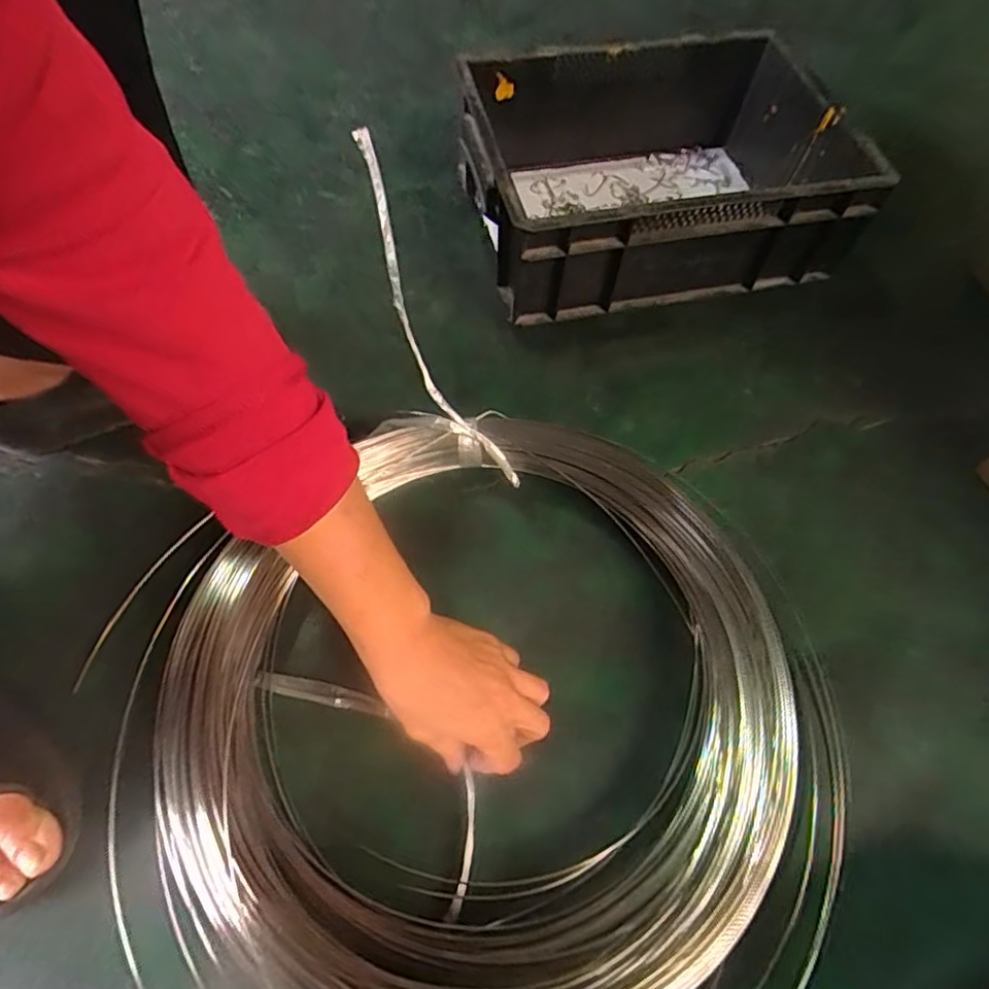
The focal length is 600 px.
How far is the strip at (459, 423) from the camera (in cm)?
42.9
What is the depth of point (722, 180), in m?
0.513
